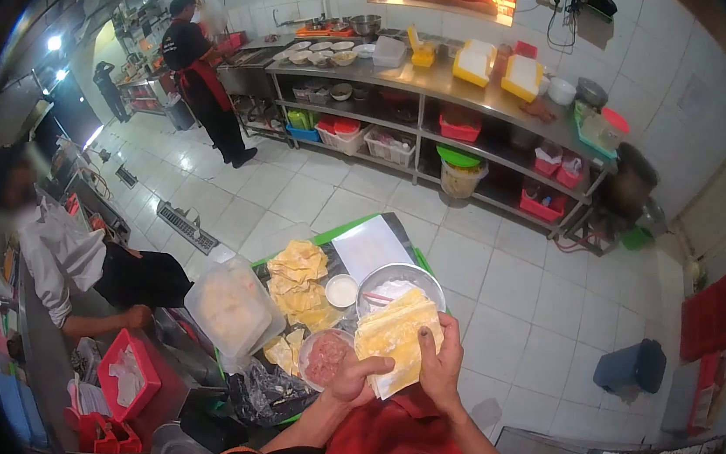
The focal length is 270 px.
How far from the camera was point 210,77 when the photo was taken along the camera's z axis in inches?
63.78

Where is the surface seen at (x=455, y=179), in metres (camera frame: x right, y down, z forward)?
(0.554, -0.290, 1.538)

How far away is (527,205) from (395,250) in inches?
48.23

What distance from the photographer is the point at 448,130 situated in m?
1.431

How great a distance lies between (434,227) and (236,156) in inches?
78.05

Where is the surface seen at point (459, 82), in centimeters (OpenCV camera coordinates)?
(54.0, -83.7, 130.8)

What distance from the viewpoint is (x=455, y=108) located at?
1.345m

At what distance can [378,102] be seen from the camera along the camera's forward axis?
5.434ft

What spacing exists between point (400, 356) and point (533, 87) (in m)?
1.555

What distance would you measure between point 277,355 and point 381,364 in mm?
476

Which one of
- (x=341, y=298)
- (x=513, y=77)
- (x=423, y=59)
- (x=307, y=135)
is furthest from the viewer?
(x=307, y=135)

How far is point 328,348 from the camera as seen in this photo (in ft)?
2.021

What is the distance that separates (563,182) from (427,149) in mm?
892

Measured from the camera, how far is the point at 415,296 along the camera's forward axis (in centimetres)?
37.3

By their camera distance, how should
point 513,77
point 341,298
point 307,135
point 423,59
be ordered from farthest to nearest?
point 307,135
point 423,59
point 513,77
point 341,298

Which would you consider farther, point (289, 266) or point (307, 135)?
point (307, 135)

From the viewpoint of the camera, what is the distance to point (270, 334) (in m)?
0.649

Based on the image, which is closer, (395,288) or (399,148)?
(395,288)

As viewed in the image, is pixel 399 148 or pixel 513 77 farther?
pixel 399 148

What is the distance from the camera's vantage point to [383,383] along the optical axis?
328 millimetres

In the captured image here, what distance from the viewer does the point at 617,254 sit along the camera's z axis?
1.446 metres

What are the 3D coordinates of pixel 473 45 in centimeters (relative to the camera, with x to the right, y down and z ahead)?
(65.6, -112.7, 127.0)

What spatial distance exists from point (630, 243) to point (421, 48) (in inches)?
82.73
